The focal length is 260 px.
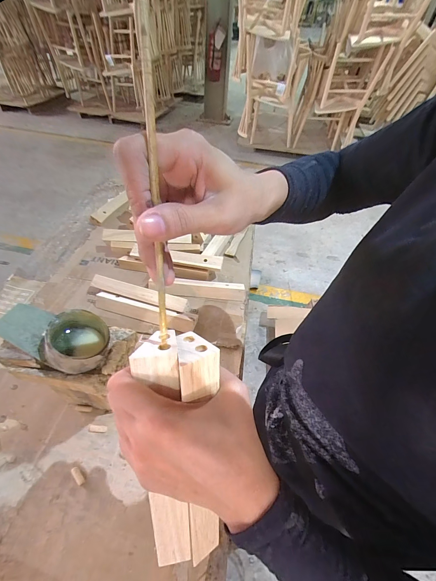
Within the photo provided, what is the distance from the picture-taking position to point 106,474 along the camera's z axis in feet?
1.350

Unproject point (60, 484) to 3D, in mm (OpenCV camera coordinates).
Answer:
(-257, 316, 399)

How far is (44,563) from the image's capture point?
13.25 inches

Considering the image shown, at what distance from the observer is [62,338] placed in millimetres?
387

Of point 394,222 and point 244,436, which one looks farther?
point 394,222

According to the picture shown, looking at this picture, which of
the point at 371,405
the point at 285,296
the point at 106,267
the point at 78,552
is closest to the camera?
the point at 371,405

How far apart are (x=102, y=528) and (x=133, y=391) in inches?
14.30

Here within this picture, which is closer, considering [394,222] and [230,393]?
[230,393]

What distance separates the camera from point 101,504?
1.263 ft

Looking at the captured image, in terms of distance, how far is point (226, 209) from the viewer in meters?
0.186

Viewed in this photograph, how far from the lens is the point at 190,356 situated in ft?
0.617

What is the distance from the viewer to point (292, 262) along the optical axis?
1.935 meters

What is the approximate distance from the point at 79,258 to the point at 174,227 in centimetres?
69.7

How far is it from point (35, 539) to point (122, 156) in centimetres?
52.8

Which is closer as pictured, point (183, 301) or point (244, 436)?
point (244, 436)

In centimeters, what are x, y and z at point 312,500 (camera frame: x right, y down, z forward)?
(11.2, 24.9, 29.8)

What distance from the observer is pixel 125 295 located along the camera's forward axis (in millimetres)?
635

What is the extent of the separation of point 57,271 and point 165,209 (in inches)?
27.32

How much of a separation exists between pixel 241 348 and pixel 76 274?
493 mm

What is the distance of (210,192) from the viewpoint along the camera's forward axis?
0.188 meters

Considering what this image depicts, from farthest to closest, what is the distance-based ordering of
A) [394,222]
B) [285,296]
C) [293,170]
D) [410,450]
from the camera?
[285,296], [293,170], [394,222], [410,450]

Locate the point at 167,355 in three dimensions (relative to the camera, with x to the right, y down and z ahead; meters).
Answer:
(-0.038, 0.048, 0.188)

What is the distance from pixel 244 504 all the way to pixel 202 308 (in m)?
0.505
